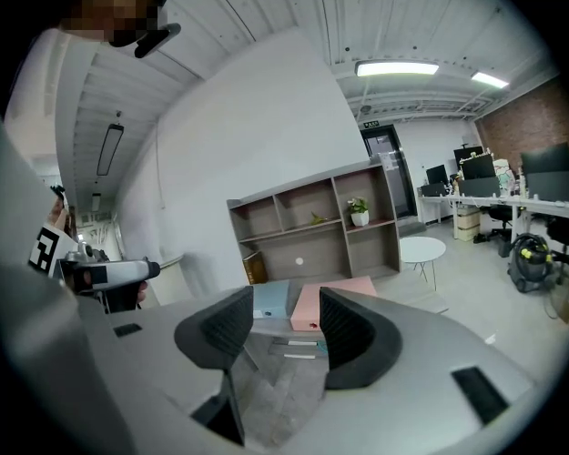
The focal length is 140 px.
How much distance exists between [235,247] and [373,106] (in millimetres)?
3537

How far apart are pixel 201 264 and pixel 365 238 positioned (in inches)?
54.95

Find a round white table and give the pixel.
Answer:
(421, 249)

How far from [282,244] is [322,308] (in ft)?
2.63

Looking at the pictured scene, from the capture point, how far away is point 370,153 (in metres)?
2.83

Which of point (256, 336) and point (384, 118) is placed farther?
point (384, 118)

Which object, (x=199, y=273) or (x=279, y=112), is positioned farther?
(x=199, y=273)

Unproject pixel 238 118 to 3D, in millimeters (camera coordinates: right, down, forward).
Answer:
(-347, -815, 841)

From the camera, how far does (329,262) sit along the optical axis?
2.681 feet

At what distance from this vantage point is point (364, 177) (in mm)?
672

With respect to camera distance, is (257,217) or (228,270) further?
(228,270)

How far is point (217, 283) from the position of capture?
1185 millimetres

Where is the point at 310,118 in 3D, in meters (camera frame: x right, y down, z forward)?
(0.160, -0.669, 0.701)

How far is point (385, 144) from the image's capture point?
103.53 inches

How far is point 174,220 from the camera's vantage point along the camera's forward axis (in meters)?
1.26

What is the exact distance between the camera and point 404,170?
2590 mm

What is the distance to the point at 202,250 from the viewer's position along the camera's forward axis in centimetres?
117.1

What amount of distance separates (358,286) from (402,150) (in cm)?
382.3
